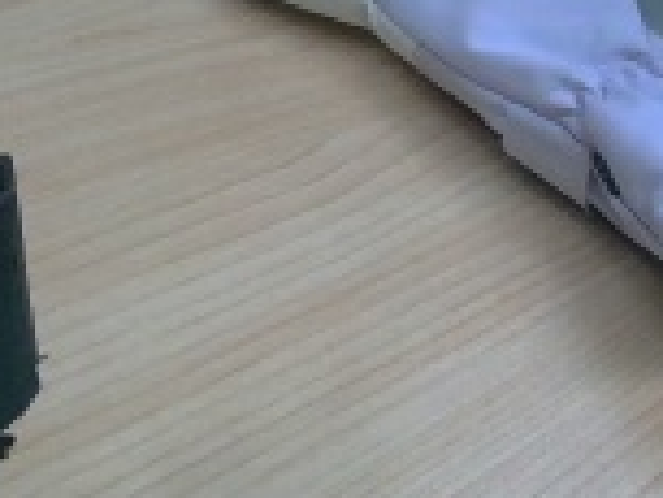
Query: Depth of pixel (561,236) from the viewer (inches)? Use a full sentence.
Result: The range from the camera to pixel (561,236) is 8.1 inches.
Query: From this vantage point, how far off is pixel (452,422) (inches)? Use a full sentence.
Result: In this image, the depth of pixel (452,422) is roughly 6.6 inches.
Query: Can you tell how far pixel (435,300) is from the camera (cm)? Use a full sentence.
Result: From the lens, pixel (435,300) is about 19.2 centimetres away.
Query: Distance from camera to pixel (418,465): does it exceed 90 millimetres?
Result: yep
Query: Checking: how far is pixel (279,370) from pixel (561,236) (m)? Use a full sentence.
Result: The 3D distance between pixel (279,370) and pixel (561,236) comes to 0.070 metres.
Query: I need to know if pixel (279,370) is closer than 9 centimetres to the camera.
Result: nope
